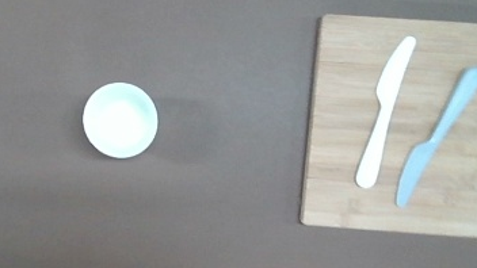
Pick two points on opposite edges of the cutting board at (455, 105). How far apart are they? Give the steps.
Real size ≈ 23.7 cm
Edges: (447, 234), (461, 23)
Size in pixels = √((461 − 447)² + (234 − 23)²) = 211 px
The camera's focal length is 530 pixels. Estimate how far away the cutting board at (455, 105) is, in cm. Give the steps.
Depth = focal length × real size / size in pixels = 530 × 23.7 / 211 = 59.5 cm
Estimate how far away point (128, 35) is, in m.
0.600
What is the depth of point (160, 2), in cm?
59.3
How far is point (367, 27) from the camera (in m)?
0.577
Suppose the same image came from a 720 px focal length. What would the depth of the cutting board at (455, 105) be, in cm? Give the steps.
Depth = focal length × real size / size in pixels = 720 × 23.7 / 211 = 80.9 cm
